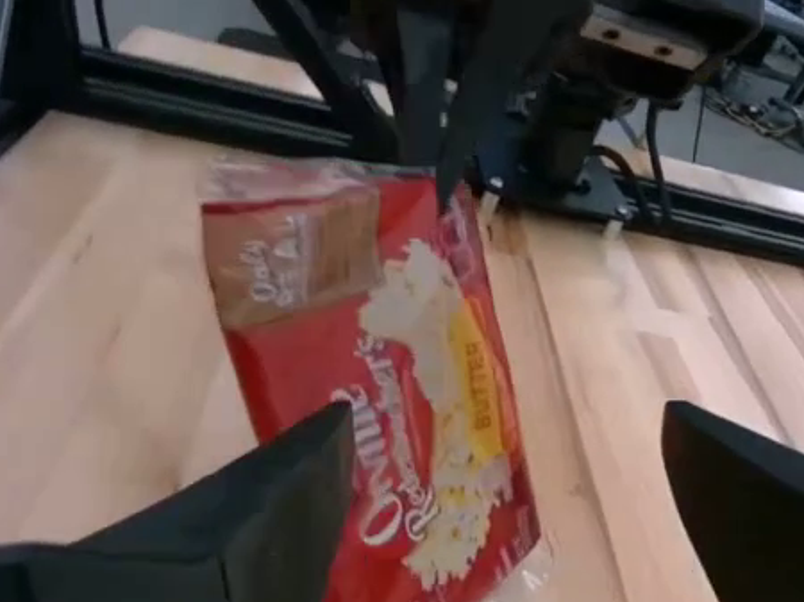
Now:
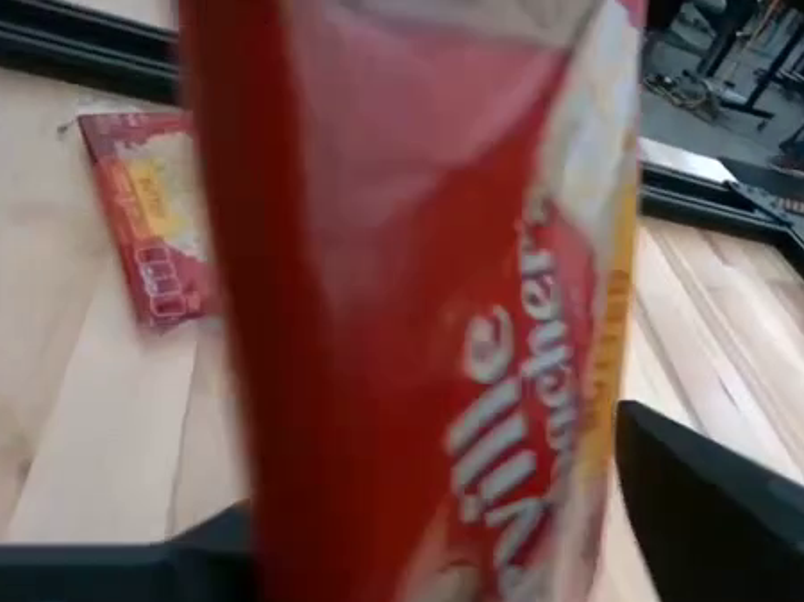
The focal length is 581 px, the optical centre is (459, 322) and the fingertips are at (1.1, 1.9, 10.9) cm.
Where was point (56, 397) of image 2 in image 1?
[197, 429]
